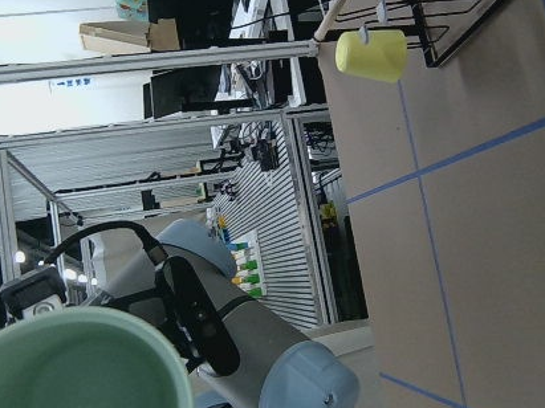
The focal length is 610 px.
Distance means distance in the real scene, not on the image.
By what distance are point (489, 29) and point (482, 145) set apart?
15.8 centimetres

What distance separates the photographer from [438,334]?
3.533 ft

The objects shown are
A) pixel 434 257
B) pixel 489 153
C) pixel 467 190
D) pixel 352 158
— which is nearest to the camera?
pixel 489 153

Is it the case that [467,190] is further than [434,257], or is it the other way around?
[434,257]

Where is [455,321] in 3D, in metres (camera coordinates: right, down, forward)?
(0.300, 0.192, 1.011)

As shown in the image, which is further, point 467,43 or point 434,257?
point 434,257

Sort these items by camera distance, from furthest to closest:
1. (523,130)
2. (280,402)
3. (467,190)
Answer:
(467,190) > (523,130) > (280,402)

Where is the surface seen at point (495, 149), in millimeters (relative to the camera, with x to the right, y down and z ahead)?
(299, -74, 820)

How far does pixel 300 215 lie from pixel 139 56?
84.6 centimetres

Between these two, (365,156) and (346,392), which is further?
(365,156)

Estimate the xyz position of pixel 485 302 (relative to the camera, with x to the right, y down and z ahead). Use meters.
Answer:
(0.315, 0.146, 0.911)

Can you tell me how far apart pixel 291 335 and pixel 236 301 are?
55mm

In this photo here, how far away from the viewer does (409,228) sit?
44.54 inches

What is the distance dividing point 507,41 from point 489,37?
1.45 inches

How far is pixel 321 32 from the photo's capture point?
885 millimetres

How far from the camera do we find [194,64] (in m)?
1.452

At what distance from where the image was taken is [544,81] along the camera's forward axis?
70.2 centimetres

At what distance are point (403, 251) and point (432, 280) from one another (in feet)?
0.372

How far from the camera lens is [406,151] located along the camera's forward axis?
1.087 meters

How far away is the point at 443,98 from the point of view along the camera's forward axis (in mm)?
931

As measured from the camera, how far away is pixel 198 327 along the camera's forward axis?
42.0 centimetres

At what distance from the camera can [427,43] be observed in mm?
938

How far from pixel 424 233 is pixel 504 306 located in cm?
23.1
